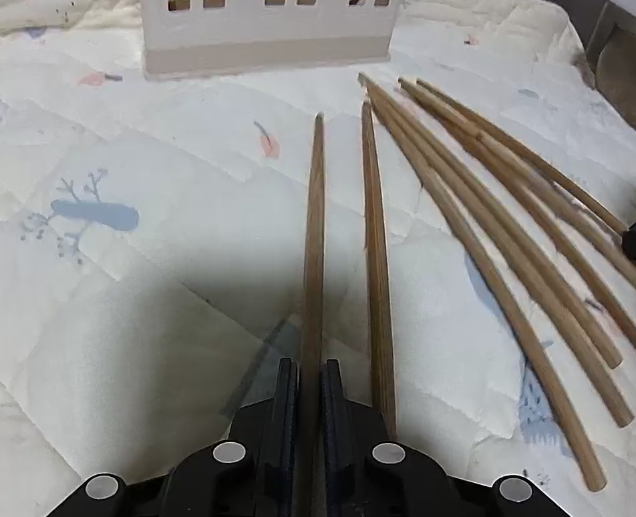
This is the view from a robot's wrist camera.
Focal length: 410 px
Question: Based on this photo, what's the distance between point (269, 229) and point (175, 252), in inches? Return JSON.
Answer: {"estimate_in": 1.6}

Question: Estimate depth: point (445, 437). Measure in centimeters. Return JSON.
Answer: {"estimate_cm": 12.4}

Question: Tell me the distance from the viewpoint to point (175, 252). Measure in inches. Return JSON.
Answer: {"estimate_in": 6.2}

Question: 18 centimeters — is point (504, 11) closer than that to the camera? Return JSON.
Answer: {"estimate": false}

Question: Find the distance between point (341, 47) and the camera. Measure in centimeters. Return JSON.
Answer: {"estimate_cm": 27.6}

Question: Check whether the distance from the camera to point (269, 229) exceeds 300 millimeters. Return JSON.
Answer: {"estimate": false}

